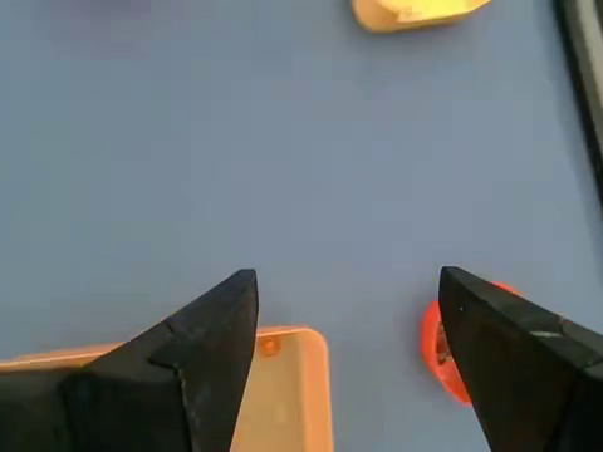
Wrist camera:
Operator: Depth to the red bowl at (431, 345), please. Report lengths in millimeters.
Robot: Roughly 380 mm.
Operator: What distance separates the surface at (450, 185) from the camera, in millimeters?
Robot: Roughly 433 mm.
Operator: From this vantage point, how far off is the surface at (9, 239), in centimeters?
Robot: Around 34.0 cm.
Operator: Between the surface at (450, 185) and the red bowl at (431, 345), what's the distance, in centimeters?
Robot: About 16.9 cm, straight-line.
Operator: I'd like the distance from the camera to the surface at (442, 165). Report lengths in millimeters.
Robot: Somewhere near 433 mm.
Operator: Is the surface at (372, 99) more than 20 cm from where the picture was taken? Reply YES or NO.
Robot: YES.
